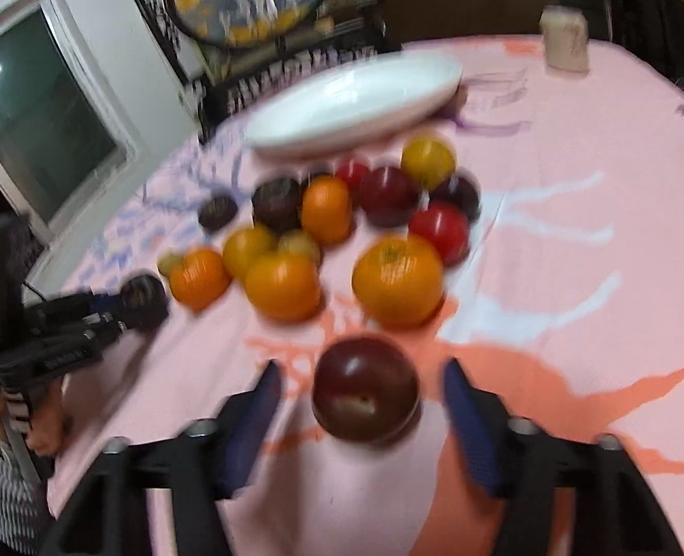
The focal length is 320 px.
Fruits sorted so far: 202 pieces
Q1. Which one is less deep in the scene, the point at (301, 344) or the point at (386, 254)?
A1. It's the point at (386, 254).

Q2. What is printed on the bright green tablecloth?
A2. The tablecloth is pink rather than green, and it has branching coral-like shapes printed on it.

Q3. Could you tell me how far apart the point at (577, 362) and the dark red plum located at (365, 389) really are?
A3. That's roughly 8.7 cm.

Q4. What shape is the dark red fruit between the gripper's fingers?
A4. Round, like a ball

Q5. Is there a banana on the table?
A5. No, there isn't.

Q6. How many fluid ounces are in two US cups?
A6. Two US cups hold 16 US fluid ounces.

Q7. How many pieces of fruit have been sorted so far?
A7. So far, 202 pieces of fruit have been sorted.

Q8. Is the gap between the camera and the point at (451, 487) smaller than 5 cm? (yes/no)
A8. No.

Q9. Quick one: the point at (274, 256) or the dark red plum located at (365, 389), which is farther out from the camera?
A9. The point at (274, 256) sits farther back.

